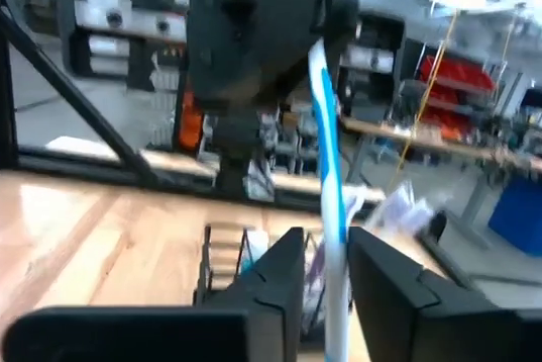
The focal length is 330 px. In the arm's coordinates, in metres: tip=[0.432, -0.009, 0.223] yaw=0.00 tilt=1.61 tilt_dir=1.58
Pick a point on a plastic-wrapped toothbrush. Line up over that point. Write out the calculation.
Plastic-wrapped toothbrush: pixel (333, 210)
Where the gripper would land: (324, 238)
Error right in the picture ≈ 0.001 m
Error up in the picture ≈ 0.004 m
Picture right, in the arm's axes = (cos(yaw), sin(yaw)) = (cos(0.00), sin(0.00)) = (1.000, 0.000)
Picture up, in the arm's axes = (-sin(yaw), cos(yaw)) = (0.000, 1.000)
Move = error right · picture right + error up · picture up = 0.001 · (1.000, 0.000) + 0.004 · (0.000, 1.000) = (0.001, 0.004) m
New position = tip + move = (0.432, -0.009) + (0.001, 0.004) = (0.433, -0.005) m
Length of the move = √(0.001² + 0.004²) = 0.004 m
Already lined up (within 0.02 m)? 0.004 < 0.02, so yes
